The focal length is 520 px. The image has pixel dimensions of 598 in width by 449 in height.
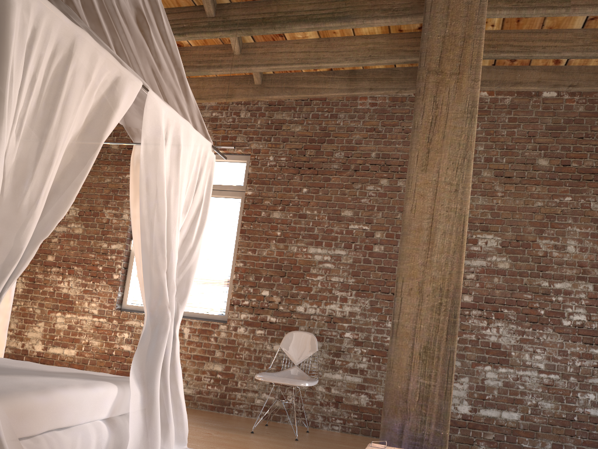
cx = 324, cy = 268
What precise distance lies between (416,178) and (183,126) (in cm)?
154

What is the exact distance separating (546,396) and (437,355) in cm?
282

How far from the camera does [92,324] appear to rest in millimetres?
5551

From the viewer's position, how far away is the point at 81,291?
18.5 ft

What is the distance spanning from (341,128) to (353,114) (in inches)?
7.1

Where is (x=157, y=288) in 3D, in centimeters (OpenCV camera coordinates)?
(-101, 12, 310)

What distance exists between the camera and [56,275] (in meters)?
5.73

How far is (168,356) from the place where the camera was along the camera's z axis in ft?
10.4

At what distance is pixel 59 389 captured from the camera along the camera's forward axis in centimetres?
257

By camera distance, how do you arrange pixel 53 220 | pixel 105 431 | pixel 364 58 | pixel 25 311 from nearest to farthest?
1. pixel 53 220
2. pixel 105 431
3. pixel 364 58
4. pixel 25 311

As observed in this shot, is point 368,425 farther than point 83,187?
No

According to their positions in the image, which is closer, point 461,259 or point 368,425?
point 461,259

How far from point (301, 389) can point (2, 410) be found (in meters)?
3.13

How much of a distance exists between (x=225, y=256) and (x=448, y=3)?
3.60 m

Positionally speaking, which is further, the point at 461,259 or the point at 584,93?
the point at 584,93

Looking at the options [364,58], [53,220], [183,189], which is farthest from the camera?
[364,58]

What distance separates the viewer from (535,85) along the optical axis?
4829 millimetres

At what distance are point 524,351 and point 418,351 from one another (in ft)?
9.06

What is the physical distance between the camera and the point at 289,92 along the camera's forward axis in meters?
5.36

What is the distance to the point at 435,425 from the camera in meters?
2.17

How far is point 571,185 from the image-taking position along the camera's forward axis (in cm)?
469

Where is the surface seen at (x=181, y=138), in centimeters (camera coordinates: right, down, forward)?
(-86, -78, 308)

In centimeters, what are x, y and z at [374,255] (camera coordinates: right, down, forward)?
(48, -13, 500)
